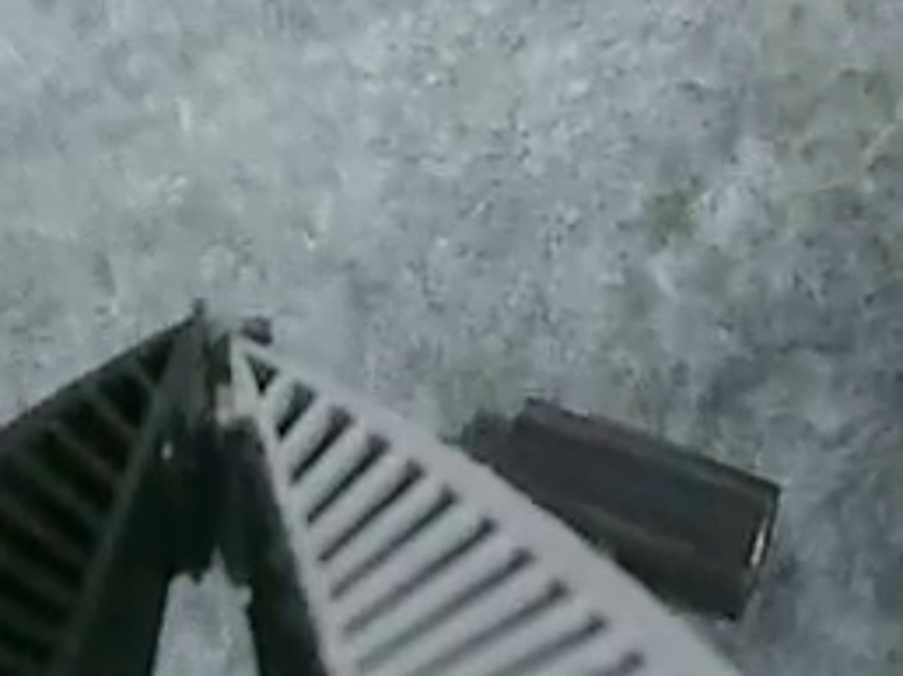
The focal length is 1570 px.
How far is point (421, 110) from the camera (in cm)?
24.9
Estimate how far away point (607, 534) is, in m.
0.19
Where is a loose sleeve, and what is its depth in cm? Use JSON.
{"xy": [624, 502], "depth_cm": 19.1}
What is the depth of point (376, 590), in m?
0.10
